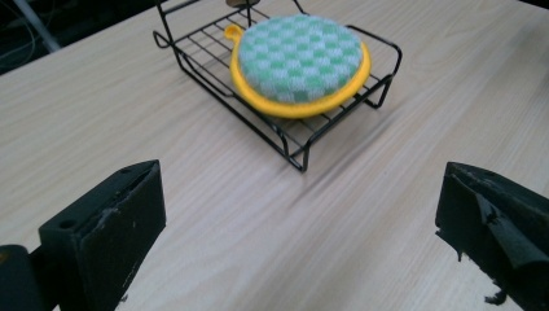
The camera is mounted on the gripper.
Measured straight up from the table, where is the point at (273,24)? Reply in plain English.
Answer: Measured up from the table, the point at (273,24) is at 64 millimetres.
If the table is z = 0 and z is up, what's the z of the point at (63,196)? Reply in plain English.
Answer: Relative to the table, the height of the point at (63,196) is 0 millimetres.
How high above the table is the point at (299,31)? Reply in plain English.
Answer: Relative to the table, the height of the point at (299,31) is 66 millimetres.
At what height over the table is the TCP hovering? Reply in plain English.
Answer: The fingertips are 108 millimetres off the table.
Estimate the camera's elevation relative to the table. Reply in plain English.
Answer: The camera is 205 millimetres above the table.
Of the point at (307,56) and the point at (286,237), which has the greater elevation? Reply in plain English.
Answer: Of the point at (307,56) and the point at (286,237), the point at (307,56) is higher.
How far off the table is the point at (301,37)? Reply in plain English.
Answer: Measured up from the table, the point at (301,37) is at 65 millimetres.
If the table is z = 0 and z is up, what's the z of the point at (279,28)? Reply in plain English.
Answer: Measured up from the table, the point at (279,28) is at 65 millimetres.
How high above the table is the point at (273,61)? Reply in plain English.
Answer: Relative to the table, the height of the point at (273,61) is 65 millimetres.
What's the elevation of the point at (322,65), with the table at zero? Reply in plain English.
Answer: Relative to the table, the height of the point at (322,65) is 65 millimetres.
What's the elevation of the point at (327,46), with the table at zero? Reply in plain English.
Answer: Measured up from the table, the point at (327,46) is at 65 millimetres.
